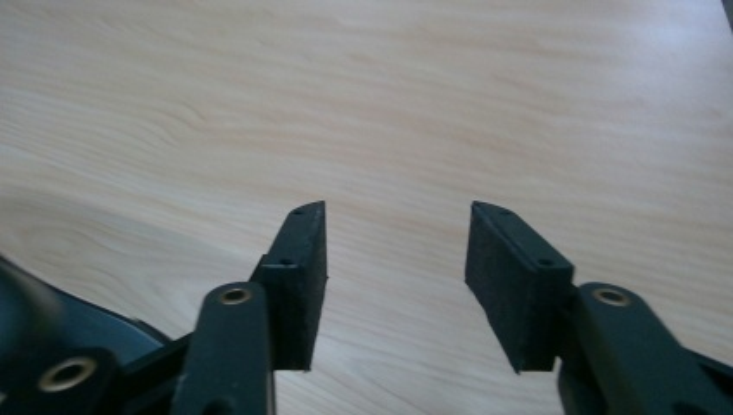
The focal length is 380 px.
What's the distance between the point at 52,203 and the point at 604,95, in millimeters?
368 millimeters
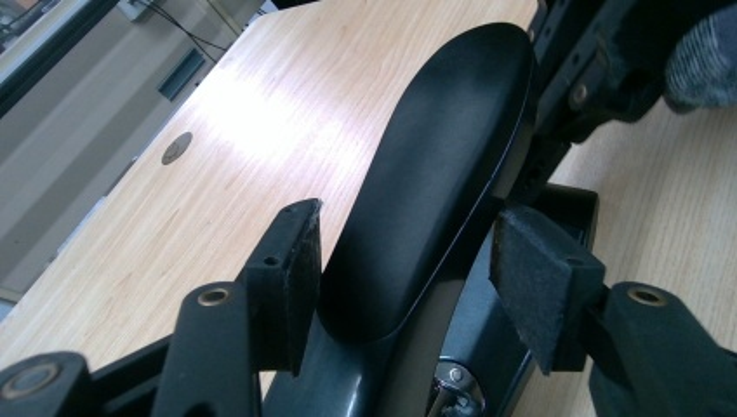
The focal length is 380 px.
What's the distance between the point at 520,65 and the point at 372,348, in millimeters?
72 millimeters
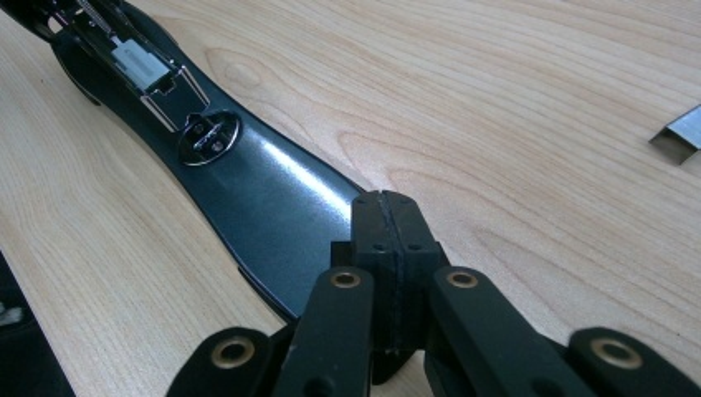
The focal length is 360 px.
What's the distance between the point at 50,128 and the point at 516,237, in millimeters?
228 millimeters
